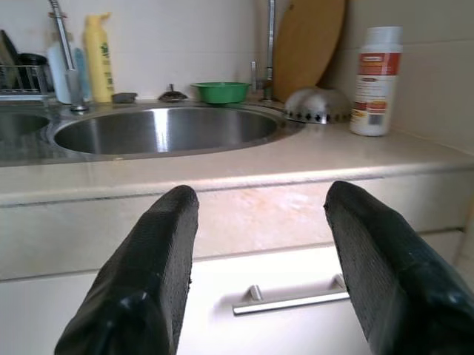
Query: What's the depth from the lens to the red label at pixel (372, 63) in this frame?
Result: 14.9 in
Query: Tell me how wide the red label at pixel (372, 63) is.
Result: 1.0 in
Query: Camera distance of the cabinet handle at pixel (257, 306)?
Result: 11.4 in
